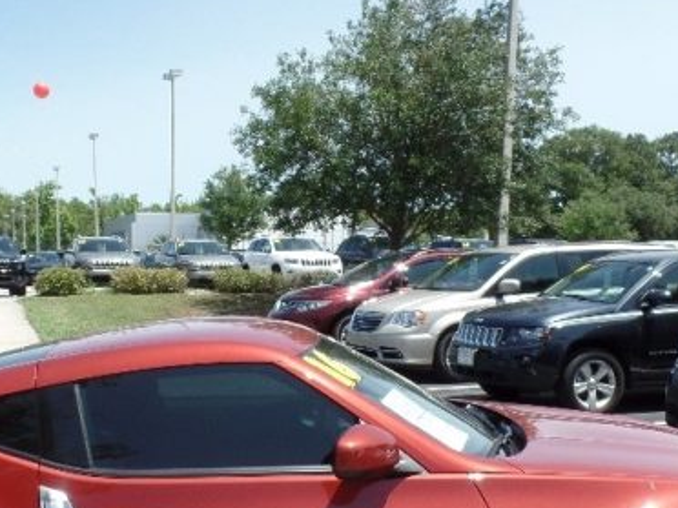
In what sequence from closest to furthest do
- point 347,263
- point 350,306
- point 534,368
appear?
point 534,368 < point 350,306 < point 347,263

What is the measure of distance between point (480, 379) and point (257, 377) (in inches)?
289

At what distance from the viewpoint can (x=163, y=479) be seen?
287 centimetres

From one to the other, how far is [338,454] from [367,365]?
3.11ft

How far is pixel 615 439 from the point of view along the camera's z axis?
137 inches

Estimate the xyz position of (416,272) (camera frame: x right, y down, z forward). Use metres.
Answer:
(1.17, 0.29, 15.16)

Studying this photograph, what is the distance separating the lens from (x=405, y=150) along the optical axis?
20.5 m

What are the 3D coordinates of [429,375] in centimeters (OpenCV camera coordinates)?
(115, 158, 1267)

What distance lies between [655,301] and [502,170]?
10.3 metres

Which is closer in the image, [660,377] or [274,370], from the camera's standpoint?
[274,370]

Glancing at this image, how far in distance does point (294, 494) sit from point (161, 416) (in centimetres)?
50

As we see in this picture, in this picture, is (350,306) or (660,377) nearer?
(660,377)

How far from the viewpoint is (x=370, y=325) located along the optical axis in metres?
12.4

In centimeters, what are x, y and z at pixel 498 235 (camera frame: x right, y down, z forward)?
(322, -34, 2045)

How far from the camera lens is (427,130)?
20.2 meters

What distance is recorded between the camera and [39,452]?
9.52 feet

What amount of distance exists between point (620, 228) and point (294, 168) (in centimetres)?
5011

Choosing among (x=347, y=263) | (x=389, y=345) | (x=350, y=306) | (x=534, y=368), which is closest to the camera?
(x=534, y=368)

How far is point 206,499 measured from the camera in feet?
9.30

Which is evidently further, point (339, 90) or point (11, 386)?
point (339, 90)

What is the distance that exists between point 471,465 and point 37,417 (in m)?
1.34

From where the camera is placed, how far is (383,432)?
288cm

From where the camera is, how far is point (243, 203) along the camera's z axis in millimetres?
62326
